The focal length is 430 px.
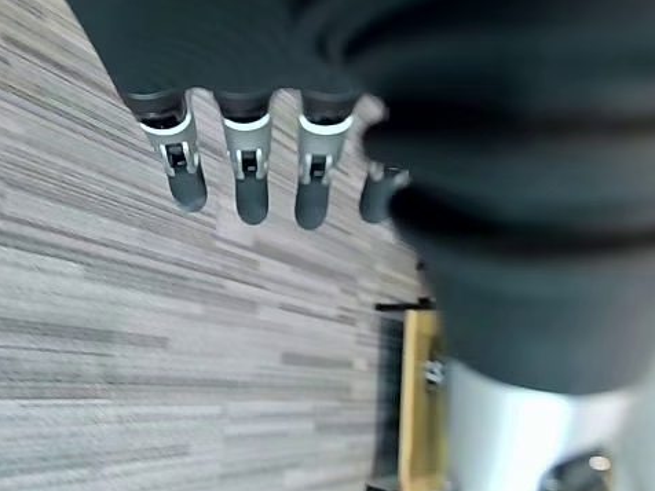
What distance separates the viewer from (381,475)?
1235 millimetres

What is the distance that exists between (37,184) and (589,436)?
0.680 m

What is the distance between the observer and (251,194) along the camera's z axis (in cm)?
16.5

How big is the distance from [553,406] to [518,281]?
4.7cm

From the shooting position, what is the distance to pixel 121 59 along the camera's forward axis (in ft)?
0.267

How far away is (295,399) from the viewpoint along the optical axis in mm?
963

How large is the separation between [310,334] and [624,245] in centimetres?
99.3

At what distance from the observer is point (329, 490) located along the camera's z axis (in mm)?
1036

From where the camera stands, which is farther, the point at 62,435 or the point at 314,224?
the point at 62,435

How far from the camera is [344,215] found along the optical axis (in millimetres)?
1187

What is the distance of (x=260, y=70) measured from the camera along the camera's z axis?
0.265 feet

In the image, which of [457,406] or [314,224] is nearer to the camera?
[457,406]

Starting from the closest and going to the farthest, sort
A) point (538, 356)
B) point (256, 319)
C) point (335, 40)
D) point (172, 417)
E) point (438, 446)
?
point (335, 40), point (538, 356), point (172, 417), point (256, 319), point (438, 446)

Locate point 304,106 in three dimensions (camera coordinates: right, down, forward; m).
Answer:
(-0.006, -0.033, 0.108)

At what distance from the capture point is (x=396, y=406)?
1337mm

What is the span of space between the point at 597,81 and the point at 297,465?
1.046 meters

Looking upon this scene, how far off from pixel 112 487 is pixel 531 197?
767mm

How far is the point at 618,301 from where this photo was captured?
0.070 meters

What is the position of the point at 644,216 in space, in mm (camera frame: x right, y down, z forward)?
(45, -4, 64)

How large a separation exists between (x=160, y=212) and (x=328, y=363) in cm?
57.2

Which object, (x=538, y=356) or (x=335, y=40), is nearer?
(x=335, y=40)

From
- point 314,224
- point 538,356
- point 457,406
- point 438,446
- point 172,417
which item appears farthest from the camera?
point 438,446

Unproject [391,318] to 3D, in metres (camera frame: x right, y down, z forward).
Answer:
(0.202, 0.235, 1.354)
